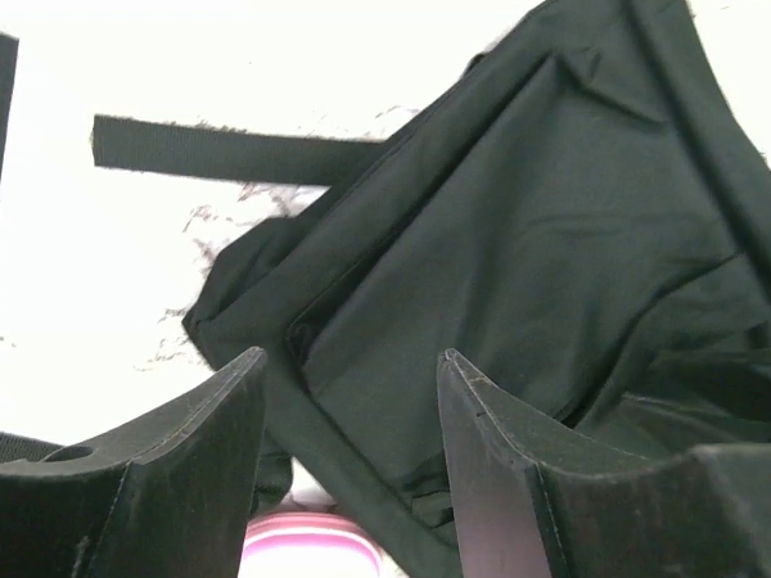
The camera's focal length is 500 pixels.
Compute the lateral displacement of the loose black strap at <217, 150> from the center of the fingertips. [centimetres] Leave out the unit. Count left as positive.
7.1
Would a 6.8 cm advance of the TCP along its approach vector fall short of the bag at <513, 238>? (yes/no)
Yes
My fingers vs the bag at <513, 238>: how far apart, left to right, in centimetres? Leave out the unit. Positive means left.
-8.2
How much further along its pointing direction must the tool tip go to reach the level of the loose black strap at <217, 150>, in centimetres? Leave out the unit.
13.1
